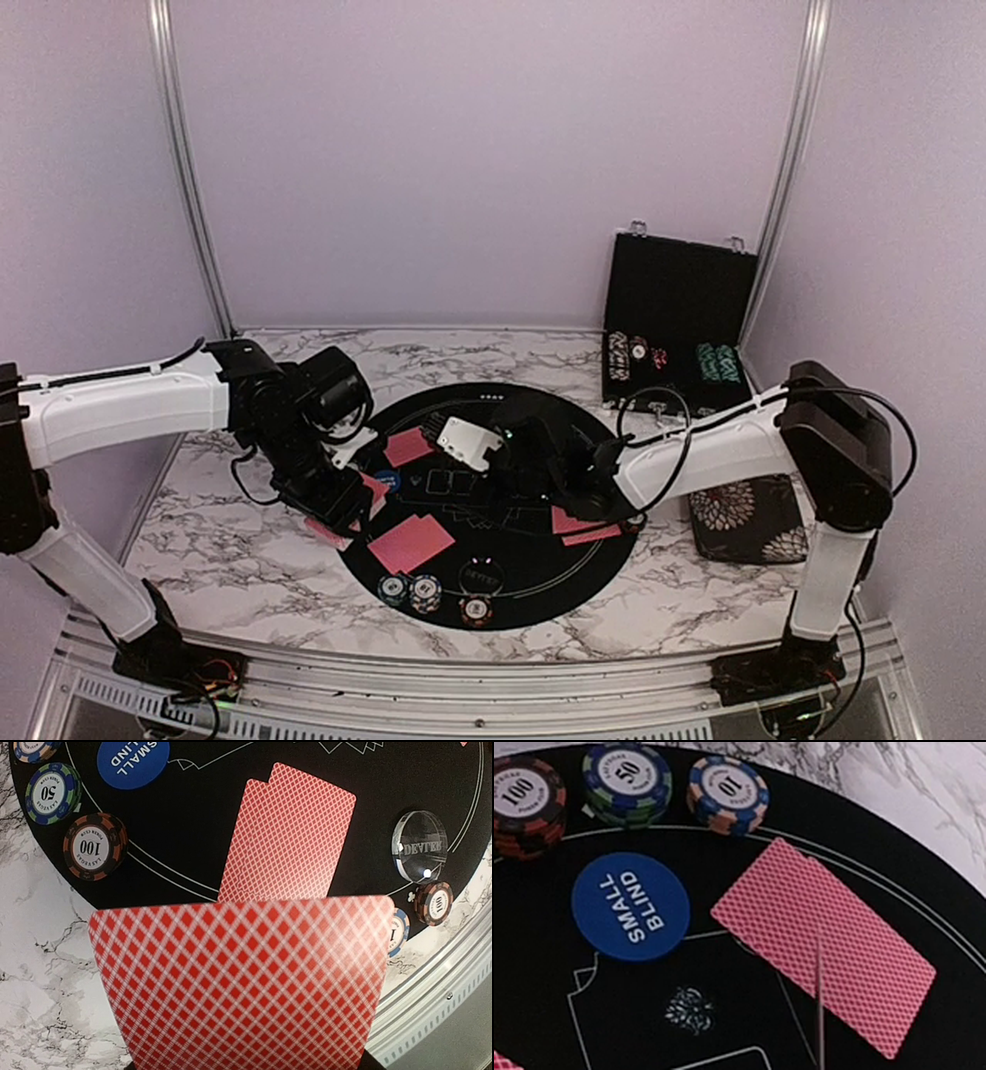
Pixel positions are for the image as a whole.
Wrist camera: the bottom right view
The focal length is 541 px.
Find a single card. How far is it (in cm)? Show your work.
Pixel: (825, 950)
Edge pixels: (744, 872), (918, 1014)
Size in pixels = √((918 − 744)² + (1014 − 872)²) = 225 px
Physical size ≈ 10.6 cm
Distance from the camera = focal length × physical size / size in pixels = 541 × 10.6 / 225 = 25.5 cm
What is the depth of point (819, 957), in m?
0.240
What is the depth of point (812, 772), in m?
0.307
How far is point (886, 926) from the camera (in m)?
0.272
